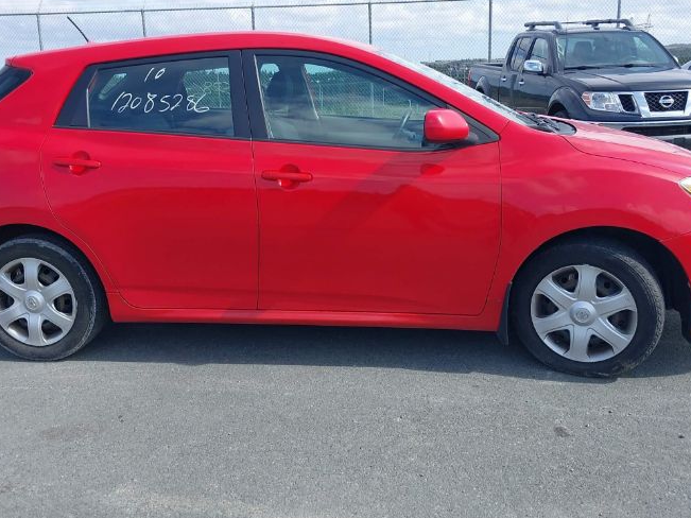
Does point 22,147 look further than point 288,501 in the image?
Yes

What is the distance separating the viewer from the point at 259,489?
3.18m

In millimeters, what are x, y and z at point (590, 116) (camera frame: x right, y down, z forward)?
(2797, -1629, 9177)

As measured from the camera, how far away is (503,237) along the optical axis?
4.05 metres

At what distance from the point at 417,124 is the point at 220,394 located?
1.70m

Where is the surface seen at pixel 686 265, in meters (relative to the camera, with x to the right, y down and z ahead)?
(1.69, 0.03, 4.00)

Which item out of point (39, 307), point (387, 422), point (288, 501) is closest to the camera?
point (288, 501)

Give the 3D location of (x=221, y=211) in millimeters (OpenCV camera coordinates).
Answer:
(-642, -244, 4155)

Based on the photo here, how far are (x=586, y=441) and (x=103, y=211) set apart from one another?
265cm

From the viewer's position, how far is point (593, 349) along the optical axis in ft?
13.7

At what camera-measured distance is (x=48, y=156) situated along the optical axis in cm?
428

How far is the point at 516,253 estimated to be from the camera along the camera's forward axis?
4066mm

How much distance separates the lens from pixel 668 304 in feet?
14.0

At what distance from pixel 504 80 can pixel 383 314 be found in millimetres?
8337

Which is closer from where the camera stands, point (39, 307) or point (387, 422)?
point (387, 422)

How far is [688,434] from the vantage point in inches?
140

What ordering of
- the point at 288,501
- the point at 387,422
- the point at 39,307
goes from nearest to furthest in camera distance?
the point at 288,501
the point at 387,422
the point at 39,307

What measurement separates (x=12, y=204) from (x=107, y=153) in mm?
592

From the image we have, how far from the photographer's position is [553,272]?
4.09 meters

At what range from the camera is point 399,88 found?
4179mm

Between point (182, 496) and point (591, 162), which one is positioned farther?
point (591, 162)

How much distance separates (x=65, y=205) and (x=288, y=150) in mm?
1232

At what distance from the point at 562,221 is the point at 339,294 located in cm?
119
